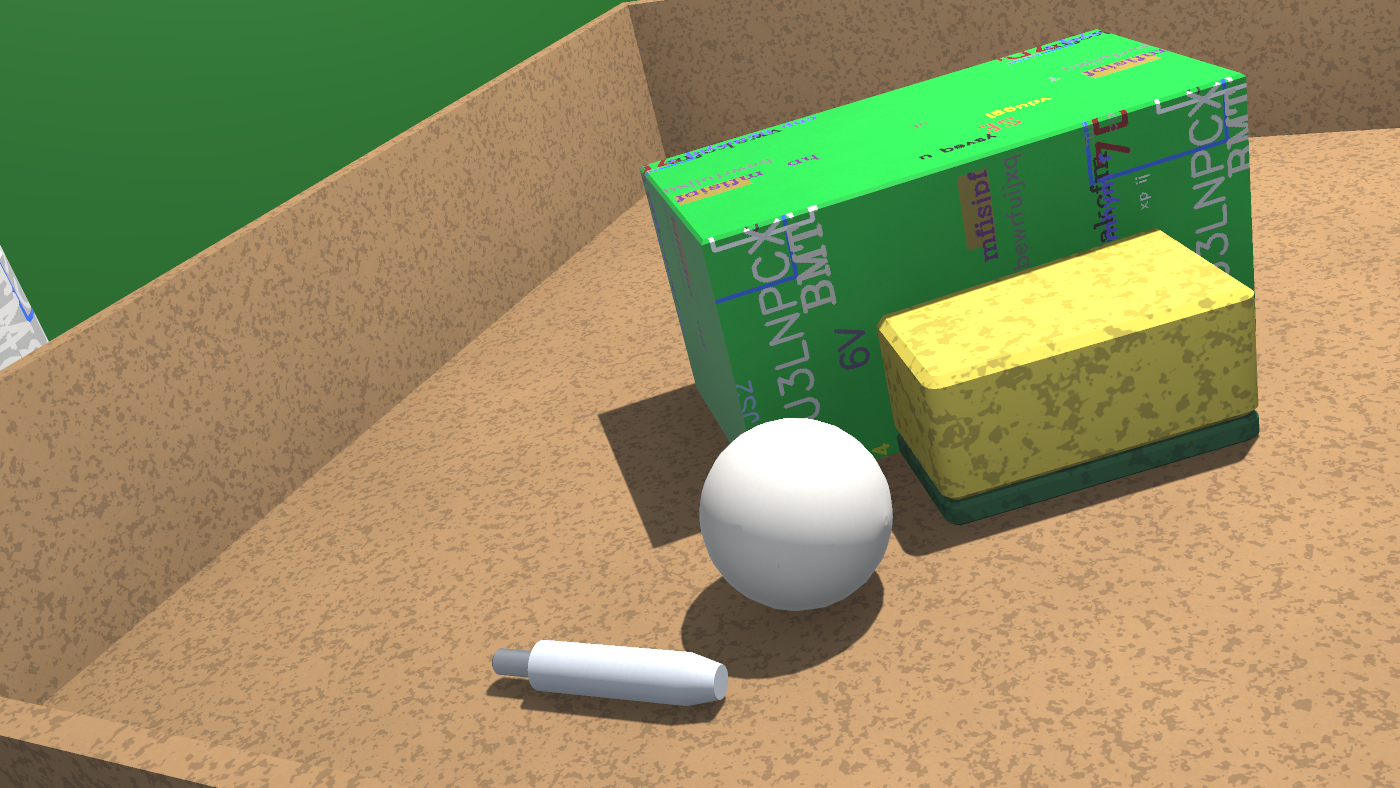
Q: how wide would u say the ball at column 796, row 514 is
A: Roughly 3.8 cm.
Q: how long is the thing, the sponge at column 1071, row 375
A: Best guess, 8.1 cm.
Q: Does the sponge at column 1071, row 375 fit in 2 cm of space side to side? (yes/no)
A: no
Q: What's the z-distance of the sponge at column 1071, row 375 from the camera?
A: Roughly 28.0 cm.
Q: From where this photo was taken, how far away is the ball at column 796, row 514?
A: Somewhere near 25.5 cm.
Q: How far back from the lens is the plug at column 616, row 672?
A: The camera is 26.0 cm from the plug at column 616, row 672.
